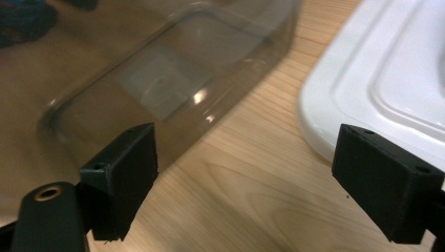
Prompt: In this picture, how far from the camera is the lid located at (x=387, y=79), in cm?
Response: Approx. 13.4 centimeters

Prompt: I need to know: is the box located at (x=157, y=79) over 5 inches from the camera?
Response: Yes

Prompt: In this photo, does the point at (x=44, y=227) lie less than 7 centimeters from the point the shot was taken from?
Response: Yes

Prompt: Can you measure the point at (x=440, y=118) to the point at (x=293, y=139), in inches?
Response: Approx. 2.9 inches

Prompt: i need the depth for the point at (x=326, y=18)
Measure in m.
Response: Approx. 0.190 meters

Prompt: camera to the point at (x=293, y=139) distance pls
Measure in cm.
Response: Approx. 13.8 centimeters

